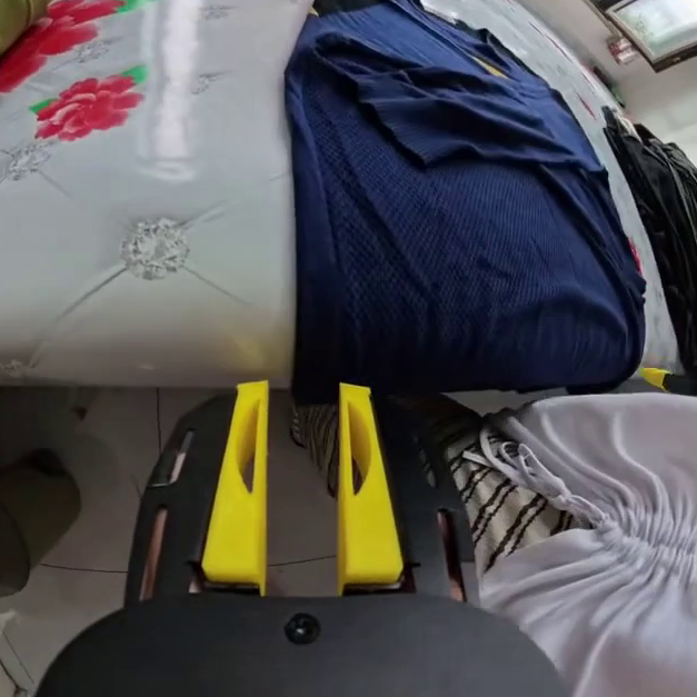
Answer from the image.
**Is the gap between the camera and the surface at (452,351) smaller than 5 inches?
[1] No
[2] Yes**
[1] No

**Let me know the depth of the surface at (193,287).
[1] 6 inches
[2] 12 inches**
[1] 6 inches

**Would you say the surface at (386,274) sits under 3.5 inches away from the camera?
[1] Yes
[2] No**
[2] No

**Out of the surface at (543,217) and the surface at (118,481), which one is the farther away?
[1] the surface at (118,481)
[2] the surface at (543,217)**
[1] the surface at (118,481)

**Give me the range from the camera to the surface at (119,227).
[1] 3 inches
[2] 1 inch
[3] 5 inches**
[3] 5 inches

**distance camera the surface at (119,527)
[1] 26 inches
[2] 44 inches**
[1] 26 inches

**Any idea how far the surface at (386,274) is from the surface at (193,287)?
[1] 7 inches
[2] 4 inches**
[2] 4 inches

